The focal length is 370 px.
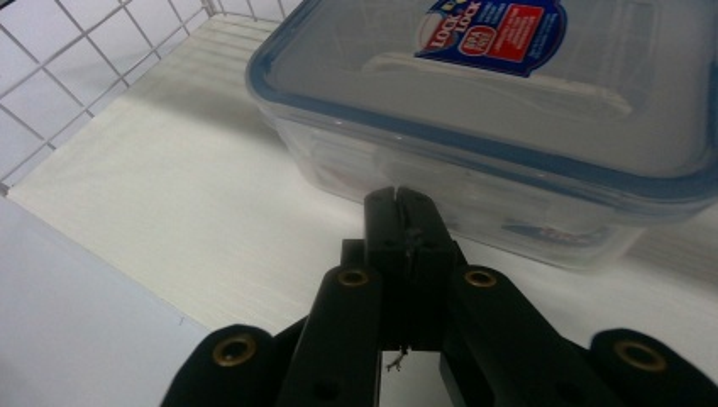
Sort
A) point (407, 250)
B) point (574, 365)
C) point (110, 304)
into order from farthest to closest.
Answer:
point (110, 304), point (407, 250), point (574, 365)

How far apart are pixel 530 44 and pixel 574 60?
0.47 inches

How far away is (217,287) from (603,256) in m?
0.122

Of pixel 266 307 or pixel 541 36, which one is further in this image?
pixel 266 307

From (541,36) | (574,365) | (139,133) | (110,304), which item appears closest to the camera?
(574,365)

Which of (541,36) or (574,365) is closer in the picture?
(574,365)

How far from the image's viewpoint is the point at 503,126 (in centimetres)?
8.5

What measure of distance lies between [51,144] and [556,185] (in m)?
0.226

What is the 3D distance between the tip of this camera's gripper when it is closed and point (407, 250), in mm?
35

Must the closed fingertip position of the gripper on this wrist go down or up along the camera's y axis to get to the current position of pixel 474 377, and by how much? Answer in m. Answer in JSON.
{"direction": "down", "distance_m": 0.024}

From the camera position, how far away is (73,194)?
0.164 meters

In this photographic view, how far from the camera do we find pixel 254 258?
0.436ft

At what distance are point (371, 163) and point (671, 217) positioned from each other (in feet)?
0.206

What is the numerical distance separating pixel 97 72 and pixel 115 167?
11.7cm

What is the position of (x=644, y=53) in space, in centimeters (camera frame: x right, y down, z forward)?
(7.1, -3.7, 9.1)

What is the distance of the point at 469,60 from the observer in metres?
0.098

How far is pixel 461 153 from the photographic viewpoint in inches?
3.33

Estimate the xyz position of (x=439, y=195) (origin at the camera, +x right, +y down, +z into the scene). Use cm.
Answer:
(1.9, -0.2, 8.8)

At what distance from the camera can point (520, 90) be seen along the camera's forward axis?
0.295 feet

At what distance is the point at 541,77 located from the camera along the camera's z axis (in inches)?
3.60

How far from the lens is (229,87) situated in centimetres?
18.9

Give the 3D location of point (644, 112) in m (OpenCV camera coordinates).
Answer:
(0.064, -0.020, 0.081)

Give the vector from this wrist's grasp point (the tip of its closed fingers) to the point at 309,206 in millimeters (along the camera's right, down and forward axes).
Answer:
(-28, -5, 29)

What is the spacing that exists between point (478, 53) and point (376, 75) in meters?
0.028

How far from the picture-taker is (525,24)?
4.05 inches

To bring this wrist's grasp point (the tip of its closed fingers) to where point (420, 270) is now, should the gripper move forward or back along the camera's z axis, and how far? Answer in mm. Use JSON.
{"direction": "back", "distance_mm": 36}

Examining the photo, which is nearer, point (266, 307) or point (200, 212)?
point (266, 307)
